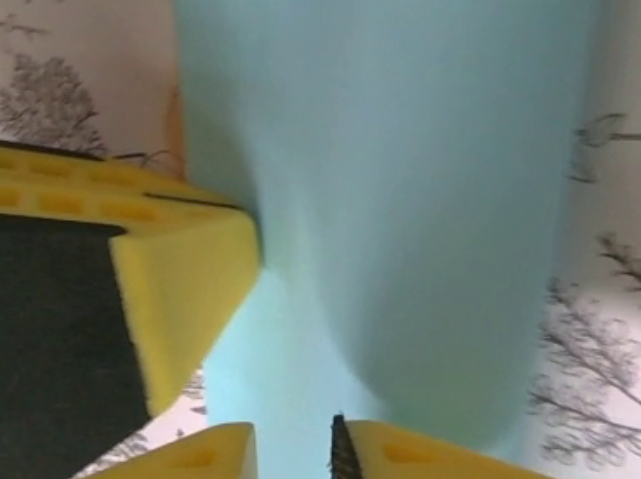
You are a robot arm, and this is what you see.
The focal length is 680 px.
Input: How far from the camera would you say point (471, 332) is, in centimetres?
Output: 12.3 cm
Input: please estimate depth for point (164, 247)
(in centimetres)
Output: 11.4 cm
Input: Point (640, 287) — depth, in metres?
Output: 0.104 m
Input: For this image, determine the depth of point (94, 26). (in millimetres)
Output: 151 mm
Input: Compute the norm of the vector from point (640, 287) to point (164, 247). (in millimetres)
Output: 75 mm
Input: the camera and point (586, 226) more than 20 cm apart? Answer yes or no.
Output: no
